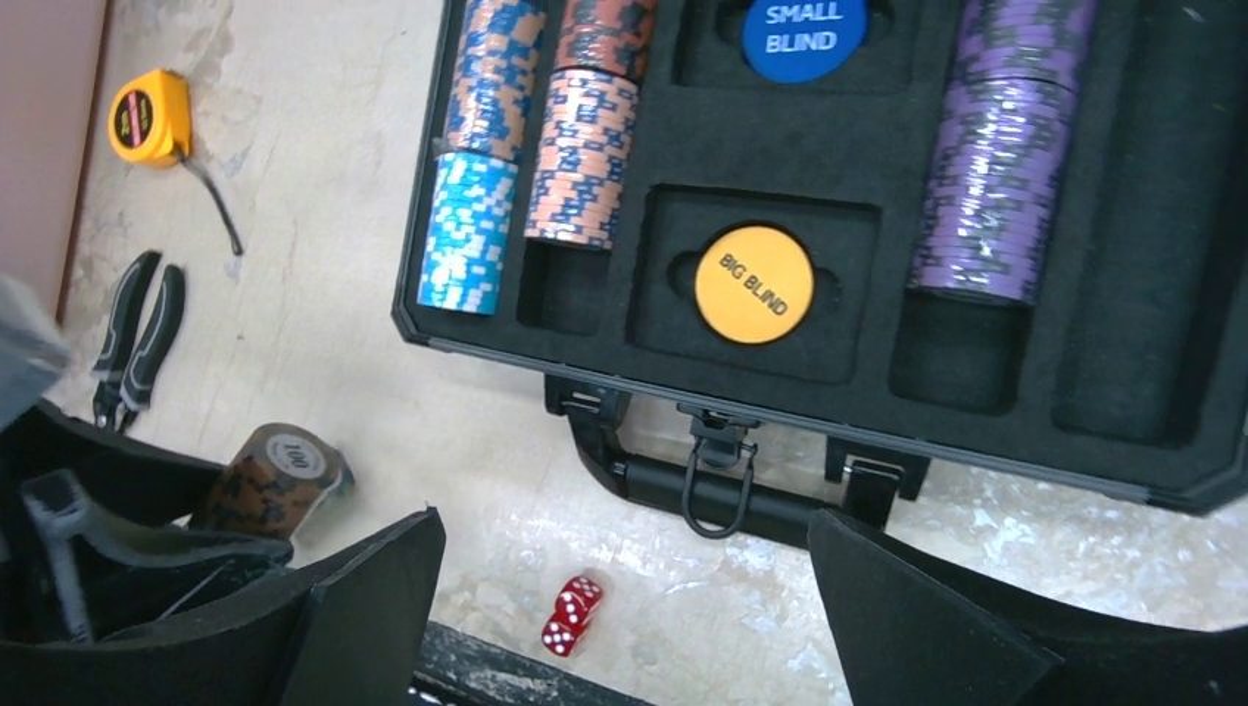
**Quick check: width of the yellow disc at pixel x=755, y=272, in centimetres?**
Around 4.8cm across.

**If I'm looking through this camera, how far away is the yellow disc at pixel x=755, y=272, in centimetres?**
26.2cm or so.

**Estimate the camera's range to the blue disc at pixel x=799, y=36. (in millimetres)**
That's 257mm.

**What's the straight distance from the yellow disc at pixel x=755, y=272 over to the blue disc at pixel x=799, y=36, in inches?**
My estimate is 3.8in.

